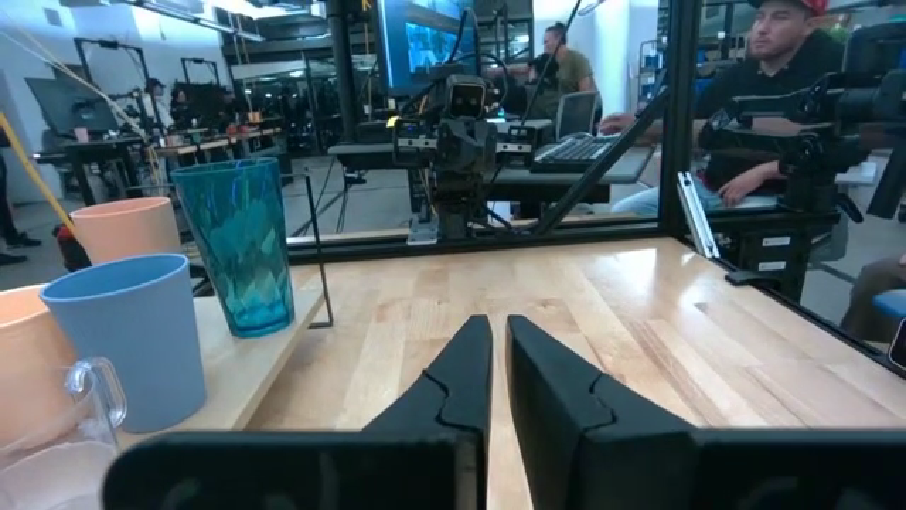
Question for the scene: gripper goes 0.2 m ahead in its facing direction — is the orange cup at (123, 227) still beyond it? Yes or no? Yes.
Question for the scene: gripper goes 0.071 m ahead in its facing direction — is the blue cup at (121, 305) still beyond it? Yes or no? Yes.
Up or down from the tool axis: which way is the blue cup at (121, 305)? Down.
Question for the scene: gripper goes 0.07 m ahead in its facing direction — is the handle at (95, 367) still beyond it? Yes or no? Yes.
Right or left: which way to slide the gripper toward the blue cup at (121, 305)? Left.
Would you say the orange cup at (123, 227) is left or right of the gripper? Left.
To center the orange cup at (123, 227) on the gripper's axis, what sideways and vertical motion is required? Left 0.293 m and down 0.050 m.
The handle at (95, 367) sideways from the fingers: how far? Left 0.203 m.
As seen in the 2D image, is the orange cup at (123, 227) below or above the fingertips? Above.
